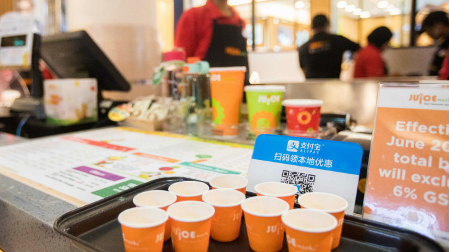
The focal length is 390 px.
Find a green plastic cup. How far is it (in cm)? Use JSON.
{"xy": [264, 107], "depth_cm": 82.4}
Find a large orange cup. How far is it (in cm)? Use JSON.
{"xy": [227, 98], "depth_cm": 89.1}
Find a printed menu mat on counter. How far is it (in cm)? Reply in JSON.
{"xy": [109, 161], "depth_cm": 71.0}
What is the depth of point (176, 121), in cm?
102.8
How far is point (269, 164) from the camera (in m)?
0.553
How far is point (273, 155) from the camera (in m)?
0.559
